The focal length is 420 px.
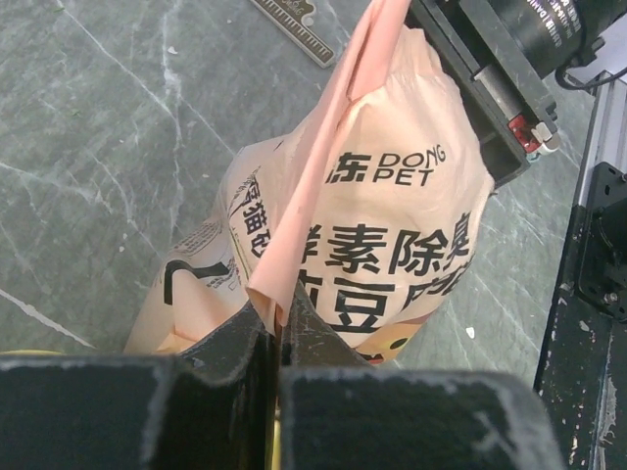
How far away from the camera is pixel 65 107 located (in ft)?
1.147

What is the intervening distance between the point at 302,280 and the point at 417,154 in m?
0.058

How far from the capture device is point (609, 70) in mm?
628

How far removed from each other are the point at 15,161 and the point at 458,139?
330 mm

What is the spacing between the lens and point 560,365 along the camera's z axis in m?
0.398

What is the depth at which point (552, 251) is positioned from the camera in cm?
45.4

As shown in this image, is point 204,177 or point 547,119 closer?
point 547,119

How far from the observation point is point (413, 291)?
160 millimetres

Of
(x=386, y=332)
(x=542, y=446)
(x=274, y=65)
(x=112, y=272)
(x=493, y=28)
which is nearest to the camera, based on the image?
(x=542, y=446)

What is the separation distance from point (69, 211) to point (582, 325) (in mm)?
480

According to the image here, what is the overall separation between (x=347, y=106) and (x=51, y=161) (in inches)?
11.73

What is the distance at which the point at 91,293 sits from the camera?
11.81 inches

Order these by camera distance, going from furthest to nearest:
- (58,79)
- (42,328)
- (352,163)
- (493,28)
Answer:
1. (58,79)
2. (42,328)
3. (493,28)
4. (352,163)

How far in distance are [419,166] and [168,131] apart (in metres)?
0.288

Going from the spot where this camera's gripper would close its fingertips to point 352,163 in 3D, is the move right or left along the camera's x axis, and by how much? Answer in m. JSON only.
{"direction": "right", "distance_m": 0.022}

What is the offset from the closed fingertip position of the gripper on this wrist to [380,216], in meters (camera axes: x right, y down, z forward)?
(0.033, -0.025, -0.002)

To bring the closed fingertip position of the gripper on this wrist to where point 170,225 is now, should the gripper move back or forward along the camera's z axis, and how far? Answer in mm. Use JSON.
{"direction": "forward", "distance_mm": 189}

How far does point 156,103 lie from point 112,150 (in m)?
0.063

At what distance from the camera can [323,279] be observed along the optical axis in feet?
0.500

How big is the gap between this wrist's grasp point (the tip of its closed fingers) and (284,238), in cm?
4.0

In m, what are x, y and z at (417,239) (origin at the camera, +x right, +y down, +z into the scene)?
(0.037, 0.002, 0.153)

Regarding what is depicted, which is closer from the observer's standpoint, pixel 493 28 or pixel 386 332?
pixel 386 332

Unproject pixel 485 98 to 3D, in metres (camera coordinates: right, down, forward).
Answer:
(0.080, -0.063, 0.198)

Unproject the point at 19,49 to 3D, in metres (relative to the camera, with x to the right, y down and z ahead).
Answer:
(-0.255, -0.161, 0.357)

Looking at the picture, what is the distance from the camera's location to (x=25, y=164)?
0.322m

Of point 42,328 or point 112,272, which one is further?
point 112,272

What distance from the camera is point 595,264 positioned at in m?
0.451
